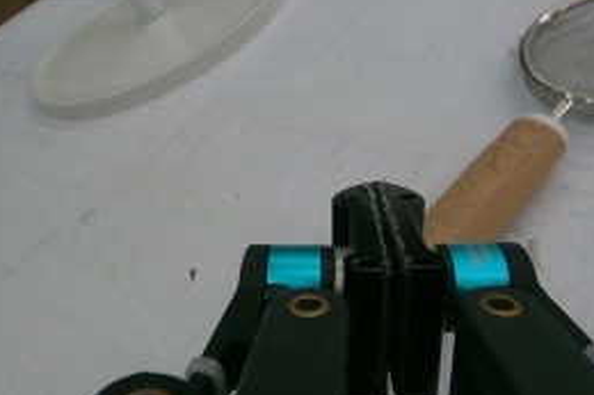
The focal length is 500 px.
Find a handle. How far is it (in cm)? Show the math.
Position in the image: (501, 174)
Opposite edges: (473, 165), (520, 207)
Apparent size = √((520 − 473)² + (207 − 165)²) = 63 px
Actual size ≈ 1.9 cm
Depth = focal length × actual size / apparent size = 500 × 1.9 / 63 = 15.1 cm
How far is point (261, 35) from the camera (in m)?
0.313
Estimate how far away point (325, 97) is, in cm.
24.2
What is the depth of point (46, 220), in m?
0.251
